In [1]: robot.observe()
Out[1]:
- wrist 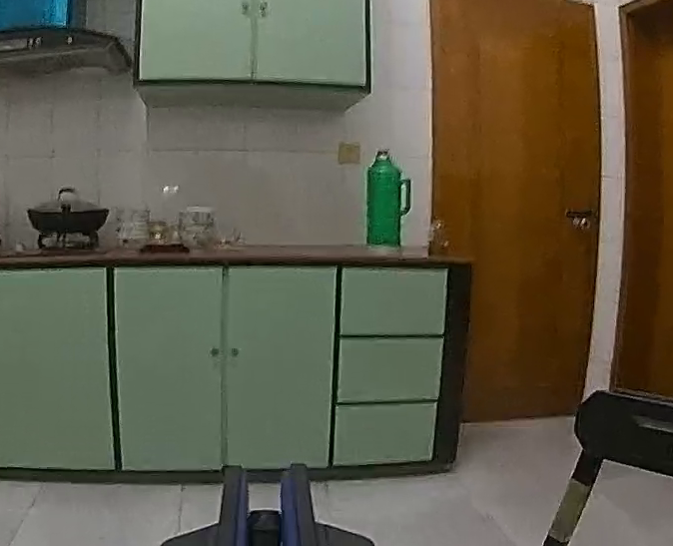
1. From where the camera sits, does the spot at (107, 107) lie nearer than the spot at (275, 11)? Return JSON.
{"estimate": false}
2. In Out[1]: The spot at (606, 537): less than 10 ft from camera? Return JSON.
{"estimate": true}
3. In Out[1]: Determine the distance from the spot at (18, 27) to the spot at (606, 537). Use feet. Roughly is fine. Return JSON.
{"estimate_ft": 8}
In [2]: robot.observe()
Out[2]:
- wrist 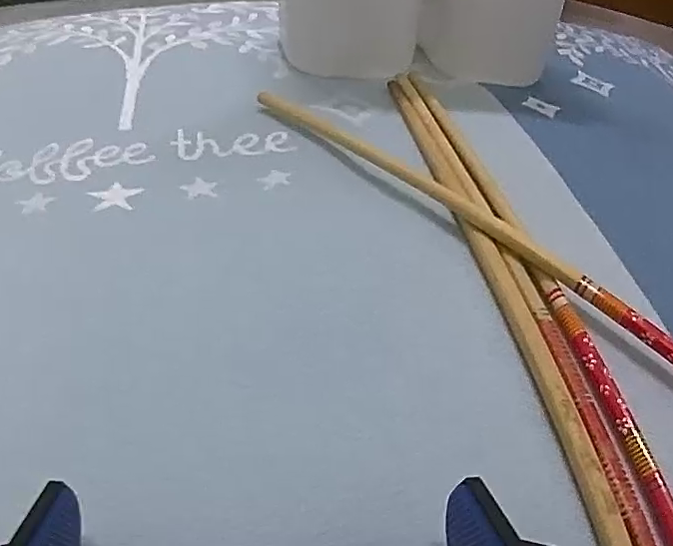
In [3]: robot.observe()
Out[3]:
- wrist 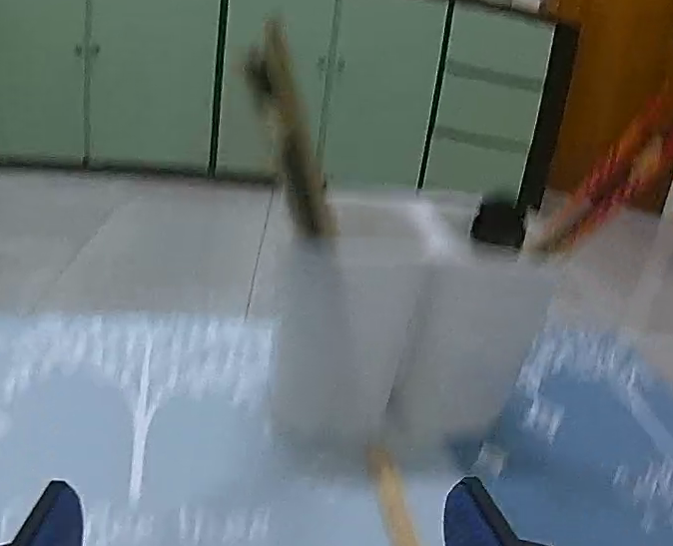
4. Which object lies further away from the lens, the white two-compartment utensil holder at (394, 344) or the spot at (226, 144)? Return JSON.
{"estimate": "spot at (226, 144)"}
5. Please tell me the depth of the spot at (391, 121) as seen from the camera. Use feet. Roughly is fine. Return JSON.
{"estimate_ft": 7}
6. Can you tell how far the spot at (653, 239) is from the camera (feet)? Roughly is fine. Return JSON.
{"estimate_ft": 8}
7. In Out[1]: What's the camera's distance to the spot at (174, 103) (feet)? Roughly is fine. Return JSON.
{"estimate_ft": 7}
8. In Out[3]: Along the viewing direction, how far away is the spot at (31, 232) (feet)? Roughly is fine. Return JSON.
{"estimate_ft": 5}
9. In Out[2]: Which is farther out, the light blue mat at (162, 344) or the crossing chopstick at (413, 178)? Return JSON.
{"estimate": "crossing chopstick"}
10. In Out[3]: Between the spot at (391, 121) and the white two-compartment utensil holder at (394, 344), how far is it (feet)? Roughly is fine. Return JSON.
{"estimate_ft": 6}
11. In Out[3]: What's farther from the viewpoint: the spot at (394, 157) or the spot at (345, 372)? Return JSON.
{"estimate": "spot at (394, 157)"}
